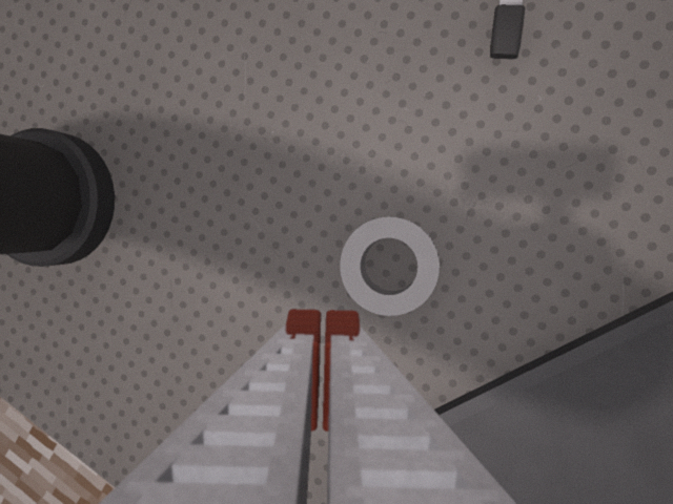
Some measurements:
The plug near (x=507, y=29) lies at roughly 26.4 cm from the camera.
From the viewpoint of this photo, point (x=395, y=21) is 28.4 cm away.
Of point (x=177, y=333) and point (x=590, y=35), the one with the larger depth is point (x=177, y=333).
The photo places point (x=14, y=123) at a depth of 34.1 cm.
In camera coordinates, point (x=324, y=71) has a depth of 29.4 cm.
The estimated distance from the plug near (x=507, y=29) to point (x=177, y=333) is 26.8 cm.
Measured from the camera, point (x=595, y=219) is 26.7 cm away.
